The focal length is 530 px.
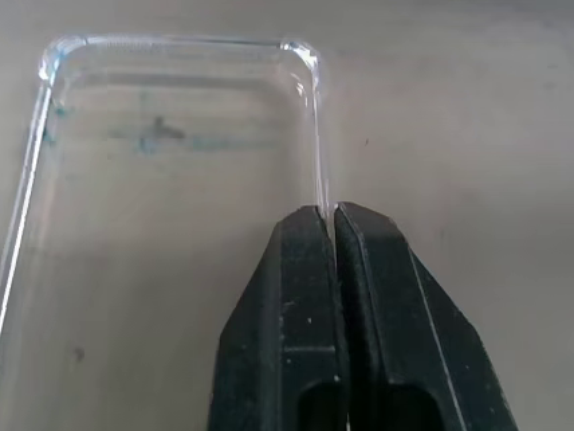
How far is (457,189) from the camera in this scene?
11.0cm

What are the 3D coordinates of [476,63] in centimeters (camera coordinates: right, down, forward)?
(4.6, -3.7, 12.9)

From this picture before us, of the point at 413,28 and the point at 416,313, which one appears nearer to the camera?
the point at 416,313

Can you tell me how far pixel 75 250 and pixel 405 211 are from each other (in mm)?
65

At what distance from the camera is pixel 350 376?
0.207 ft

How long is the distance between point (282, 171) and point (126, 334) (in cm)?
4.8

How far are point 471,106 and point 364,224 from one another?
44 millimetres

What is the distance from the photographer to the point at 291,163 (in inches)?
4.19

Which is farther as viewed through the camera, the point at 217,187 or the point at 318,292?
the point at 217,187

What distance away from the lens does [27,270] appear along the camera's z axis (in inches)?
3.80

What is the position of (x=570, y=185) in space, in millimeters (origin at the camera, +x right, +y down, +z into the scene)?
(62, -6, 116)

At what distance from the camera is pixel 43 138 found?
0.105 metres

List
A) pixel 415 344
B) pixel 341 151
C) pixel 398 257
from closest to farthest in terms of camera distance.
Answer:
pixel 415 344
pixel 398 257
pixel 341 151

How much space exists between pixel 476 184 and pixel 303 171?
0.122 ft

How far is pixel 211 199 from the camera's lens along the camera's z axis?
0.113 m

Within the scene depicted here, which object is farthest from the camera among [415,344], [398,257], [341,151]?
[341,151]

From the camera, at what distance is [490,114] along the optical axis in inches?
4.80

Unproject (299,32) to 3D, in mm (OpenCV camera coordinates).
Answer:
(3, -42, 121)

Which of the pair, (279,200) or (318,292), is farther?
(279,200)

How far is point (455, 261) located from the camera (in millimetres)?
101

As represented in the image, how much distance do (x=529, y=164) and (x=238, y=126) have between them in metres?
0.066

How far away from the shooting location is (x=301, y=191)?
0.119 metres
